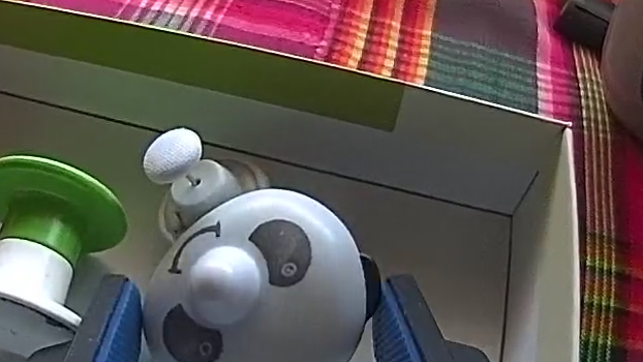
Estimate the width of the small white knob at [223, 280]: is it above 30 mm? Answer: no
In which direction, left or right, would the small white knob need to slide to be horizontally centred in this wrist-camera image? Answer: right
